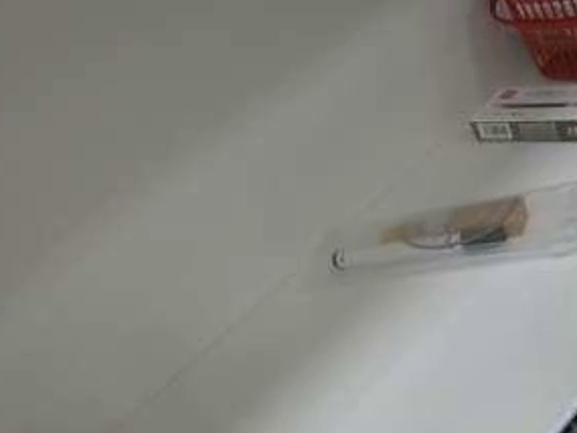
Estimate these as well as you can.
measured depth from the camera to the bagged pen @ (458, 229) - 57.3 cm
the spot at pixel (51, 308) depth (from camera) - 52.3 cm
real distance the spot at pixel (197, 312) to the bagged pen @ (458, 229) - 20.1 cm
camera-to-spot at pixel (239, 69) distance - 59.1 cm
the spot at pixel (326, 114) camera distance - 64.3 cm
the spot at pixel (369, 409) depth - 47.0 cm
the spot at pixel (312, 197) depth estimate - 64.4 cm
